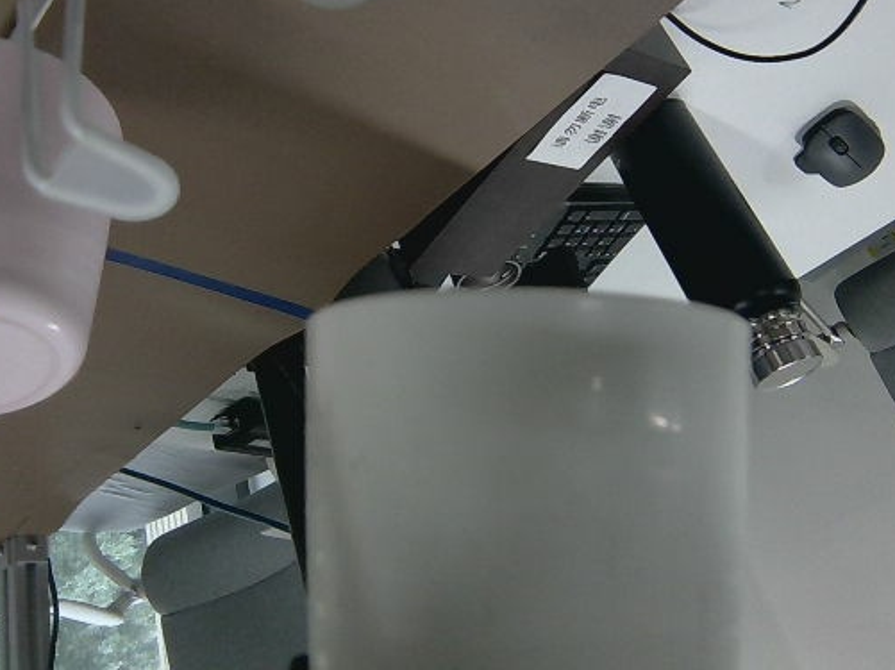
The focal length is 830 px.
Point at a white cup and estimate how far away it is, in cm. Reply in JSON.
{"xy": [527, 454], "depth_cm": 11.0}
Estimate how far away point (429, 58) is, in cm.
38.9
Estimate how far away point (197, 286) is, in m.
0.483
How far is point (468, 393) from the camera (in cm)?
11.2
